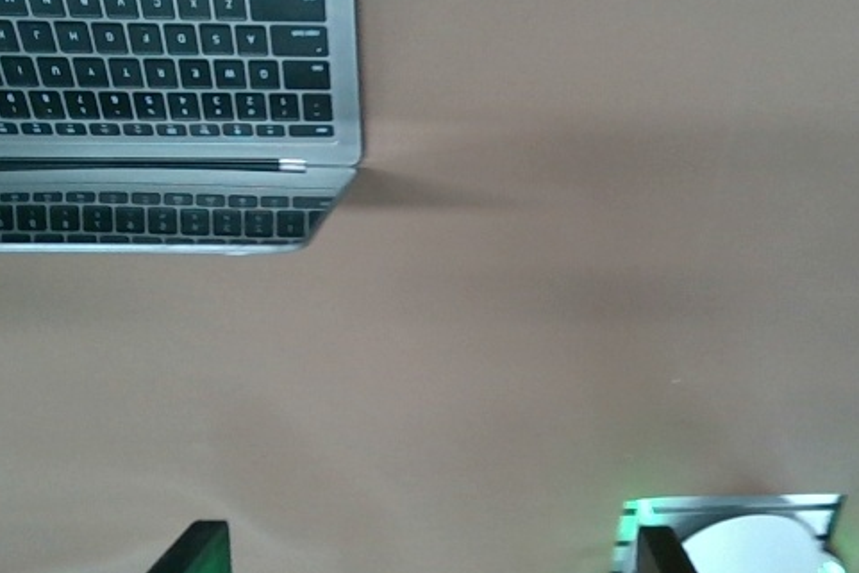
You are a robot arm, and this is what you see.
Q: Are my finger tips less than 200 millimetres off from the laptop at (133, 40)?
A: no
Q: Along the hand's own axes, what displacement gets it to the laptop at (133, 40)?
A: left: 180 millimetres, up: 170 millimetres and forward: 236 millimetres
